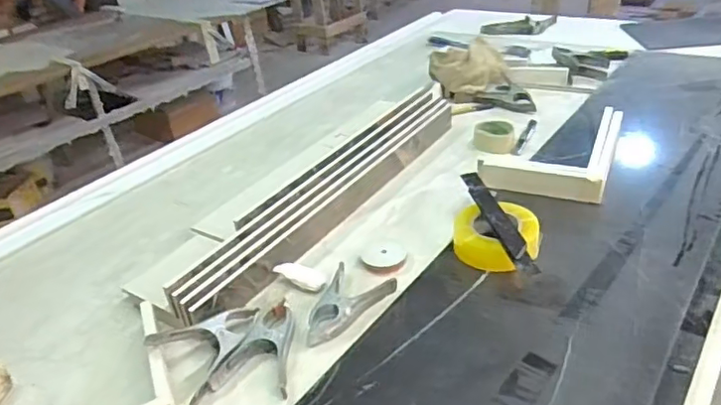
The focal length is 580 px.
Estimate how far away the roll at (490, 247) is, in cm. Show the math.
Opposite edges: (452, 236), (542, 236)
Real size ~ 14.8 cm
Size in the image = 542 - 452 = 90 px
Depth = focal length * real size / size in the image = 580 * 14.8 / 90 = 95.4 cm
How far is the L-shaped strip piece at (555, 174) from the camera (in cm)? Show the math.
Opposite edges: (478, 157), (613, 156)
Real size ~ 27.3 cm
Size in the image = sqrt((613 - 478)**2 + (157 - 156)**2) = 135 px
Depth = focal length * real size / size in the image = 580 * 27.3 / 135 = 117.3 cm
